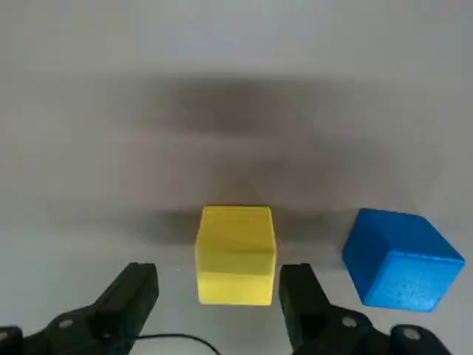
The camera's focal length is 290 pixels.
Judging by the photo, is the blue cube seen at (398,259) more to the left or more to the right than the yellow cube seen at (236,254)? right
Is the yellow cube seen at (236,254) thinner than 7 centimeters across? yes
